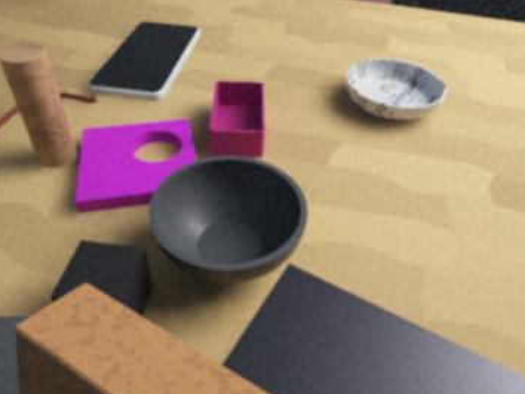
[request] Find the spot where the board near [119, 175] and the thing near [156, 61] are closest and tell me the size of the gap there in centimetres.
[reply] 4.6 centimeters
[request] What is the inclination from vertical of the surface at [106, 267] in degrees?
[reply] 90°
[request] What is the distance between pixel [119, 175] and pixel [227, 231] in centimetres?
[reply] 8.6 centimeters
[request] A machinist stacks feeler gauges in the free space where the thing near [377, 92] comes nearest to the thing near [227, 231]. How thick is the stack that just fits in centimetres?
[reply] 13.4 centimeters
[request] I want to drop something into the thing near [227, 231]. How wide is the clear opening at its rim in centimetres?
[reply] 7.8 centimeters
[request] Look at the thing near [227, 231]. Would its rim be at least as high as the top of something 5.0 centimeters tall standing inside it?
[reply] No
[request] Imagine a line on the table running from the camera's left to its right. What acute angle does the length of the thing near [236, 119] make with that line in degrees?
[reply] 89°
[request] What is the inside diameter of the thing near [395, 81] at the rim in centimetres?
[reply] 8.0 centimeters
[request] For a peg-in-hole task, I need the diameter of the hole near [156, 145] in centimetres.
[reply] 3.7 centimeters
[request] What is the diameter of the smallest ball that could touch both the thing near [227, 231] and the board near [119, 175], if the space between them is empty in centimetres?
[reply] 1.3 centimeters
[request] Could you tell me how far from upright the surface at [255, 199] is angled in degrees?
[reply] 39°
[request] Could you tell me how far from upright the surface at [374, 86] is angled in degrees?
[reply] 88°
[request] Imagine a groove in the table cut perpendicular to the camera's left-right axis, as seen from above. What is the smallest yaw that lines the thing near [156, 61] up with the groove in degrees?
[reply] 5°
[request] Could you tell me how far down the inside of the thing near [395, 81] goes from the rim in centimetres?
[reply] 1.6 centimeters
